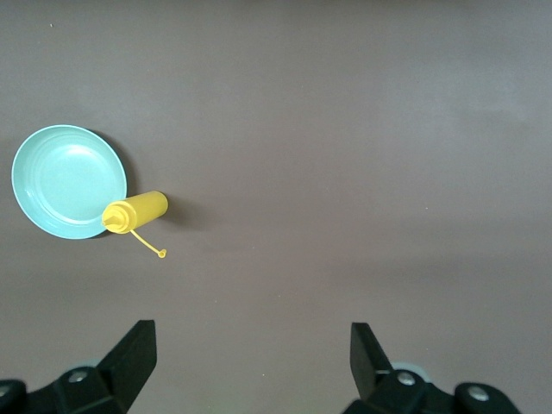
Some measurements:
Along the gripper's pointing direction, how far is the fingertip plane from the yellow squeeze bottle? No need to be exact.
0.30m
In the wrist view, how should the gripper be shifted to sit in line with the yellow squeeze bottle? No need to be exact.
left: 0.20m; up: 0.02m
